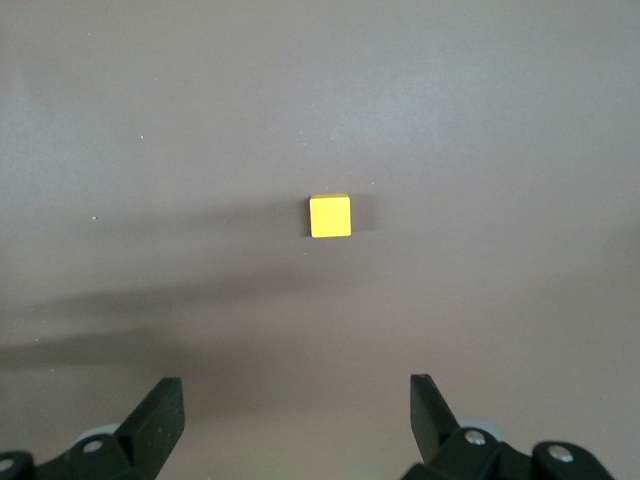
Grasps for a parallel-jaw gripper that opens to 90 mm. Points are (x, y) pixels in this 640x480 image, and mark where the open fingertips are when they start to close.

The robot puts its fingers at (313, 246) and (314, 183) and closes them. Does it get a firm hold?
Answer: Yes

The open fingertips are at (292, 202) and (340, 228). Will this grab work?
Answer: No

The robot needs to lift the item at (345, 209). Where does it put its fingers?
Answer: [[303, 215], [357, 213]]

